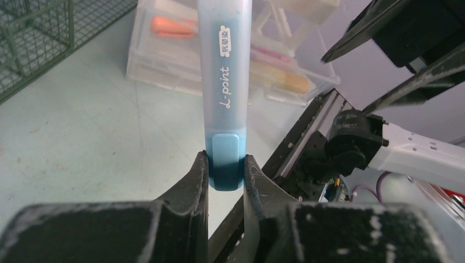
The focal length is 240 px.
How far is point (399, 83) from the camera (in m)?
0.58
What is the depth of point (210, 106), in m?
0.12
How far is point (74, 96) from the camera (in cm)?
31.9
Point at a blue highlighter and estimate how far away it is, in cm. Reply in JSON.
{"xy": [225, 16], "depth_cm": 9.9}
